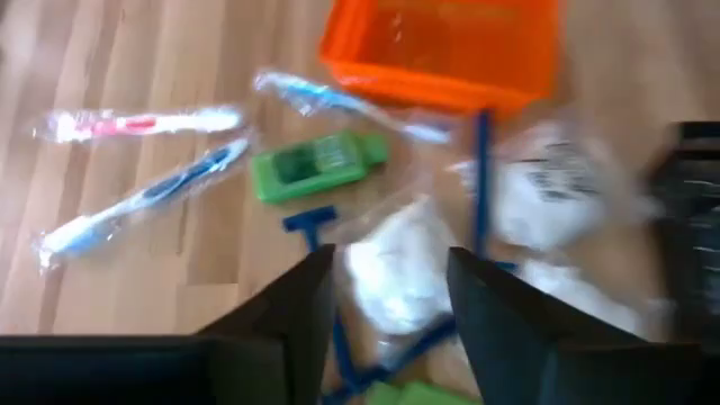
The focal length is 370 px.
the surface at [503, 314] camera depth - 7 cm
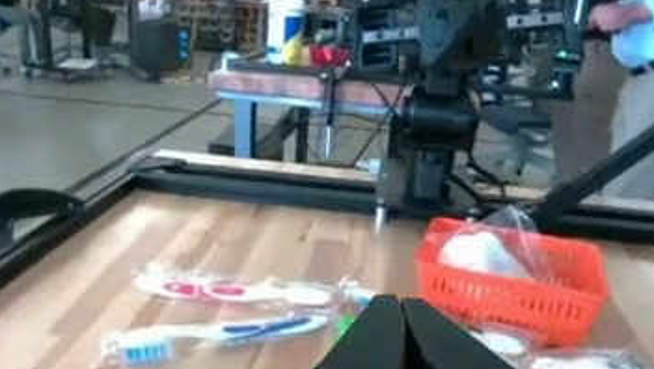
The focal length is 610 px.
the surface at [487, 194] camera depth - 78 cm
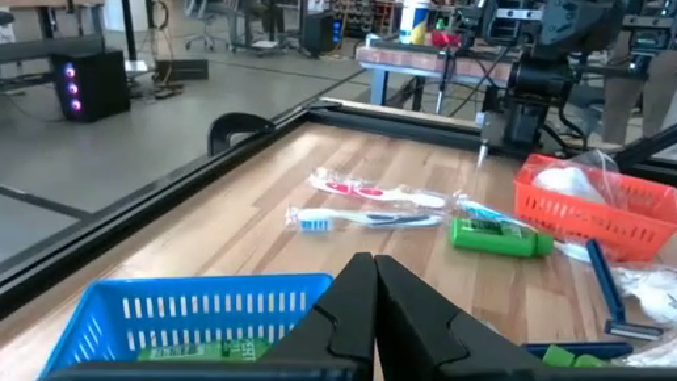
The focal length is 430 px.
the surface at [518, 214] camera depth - 48 cm
